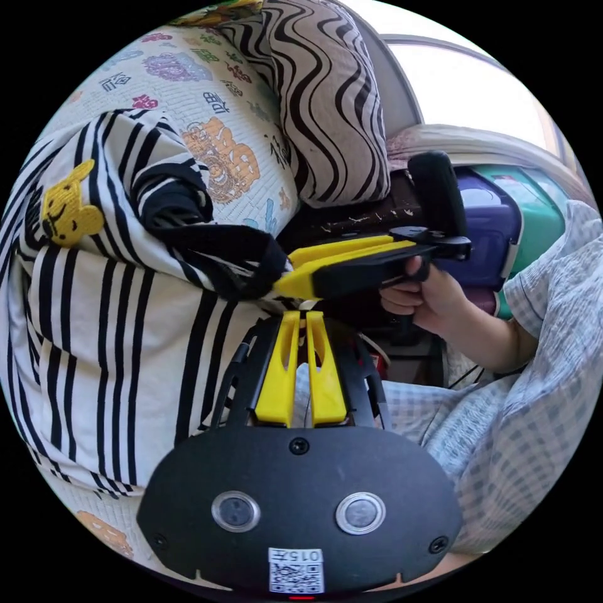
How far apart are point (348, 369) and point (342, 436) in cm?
3.4

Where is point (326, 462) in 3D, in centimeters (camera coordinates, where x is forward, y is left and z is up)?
(4.1, -0.7, -4.6)

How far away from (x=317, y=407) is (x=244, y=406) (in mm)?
29

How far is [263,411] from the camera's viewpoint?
6.2 centimetres

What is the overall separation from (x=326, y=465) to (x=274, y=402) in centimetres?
3.3

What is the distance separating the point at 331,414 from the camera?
0.200 feet

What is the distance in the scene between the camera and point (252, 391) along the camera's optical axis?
68mm

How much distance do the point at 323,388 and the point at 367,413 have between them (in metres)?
0.022

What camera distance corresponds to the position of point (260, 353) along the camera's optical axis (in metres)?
0.087

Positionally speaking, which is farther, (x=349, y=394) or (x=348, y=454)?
(x=349, y=394)

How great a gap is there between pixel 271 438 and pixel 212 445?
20 millimetres

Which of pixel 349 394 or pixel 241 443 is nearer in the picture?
pixel 241 443

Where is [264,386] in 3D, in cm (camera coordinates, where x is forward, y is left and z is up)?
(7.2, 1.7, -3.4)

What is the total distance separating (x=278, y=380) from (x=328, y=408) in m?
0.025

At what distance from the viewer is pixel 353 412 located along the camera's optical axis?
6.1 centimetres

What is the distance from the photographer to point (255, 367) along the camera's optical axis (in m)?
0.079

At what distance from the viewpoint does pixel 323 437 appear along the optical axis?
0.048 meters

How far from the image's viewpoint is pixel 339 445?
0.045 m

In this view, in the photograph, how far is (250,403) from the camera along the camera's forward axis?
0.063 m

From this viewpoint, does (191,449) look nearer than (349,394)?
Yes

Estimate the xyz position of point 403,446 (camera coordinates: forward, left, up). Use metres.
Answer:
(0.043, -0.033, -0.046)
